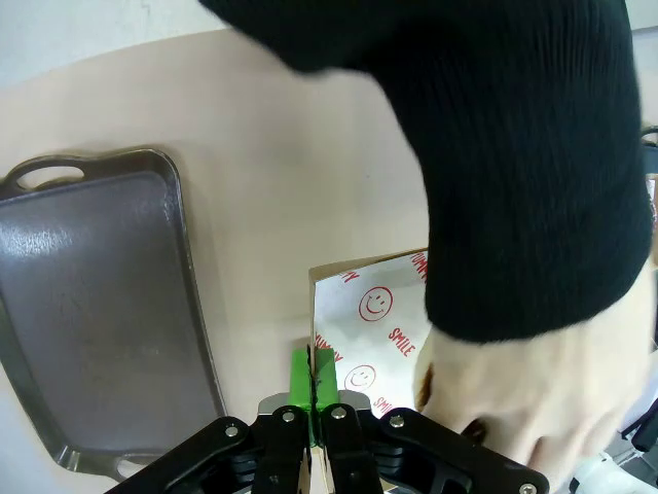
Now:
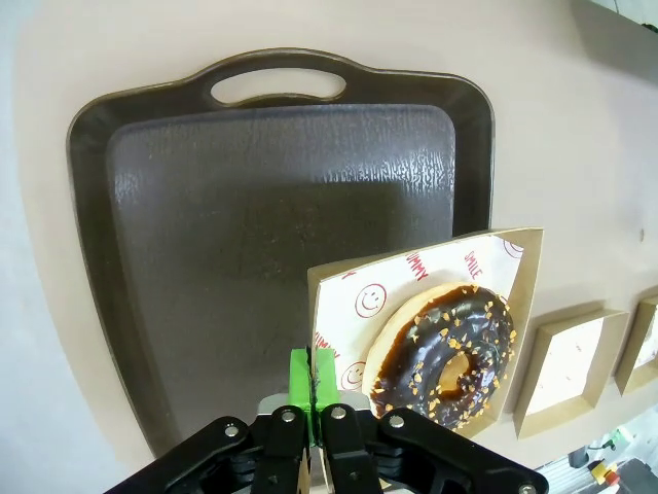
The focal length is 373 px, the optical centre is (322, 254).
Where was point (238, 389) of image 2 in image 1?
[70, 377]
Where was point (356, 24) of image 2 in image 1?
[96, 119]
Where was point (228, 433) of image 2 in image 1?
on the gripper
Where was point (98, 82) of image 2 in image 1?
out of view
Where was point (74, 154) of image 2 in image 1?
out of view
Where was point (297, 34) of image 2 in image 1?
[63, 135]
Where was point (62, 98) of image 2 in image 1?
out of view
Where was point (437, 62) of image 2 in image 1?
[154, 133]
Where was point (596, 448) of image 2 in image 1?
hidden
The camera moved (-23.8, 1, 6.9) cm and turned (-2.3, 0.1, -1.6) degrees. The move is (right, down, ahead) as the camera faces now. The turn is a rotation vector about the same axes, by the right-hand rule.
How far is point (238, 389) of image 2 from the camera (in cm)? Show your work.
In image 1: (70, 377)
Lens distortion: too large to triangulate
Estimated depth ~ 29.9 cm
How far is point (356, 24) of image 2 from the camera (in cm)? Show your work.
In image 1: (96, 119)
Lens distortion: too large to triangulate
Estimated depth ~ 22.4 cm
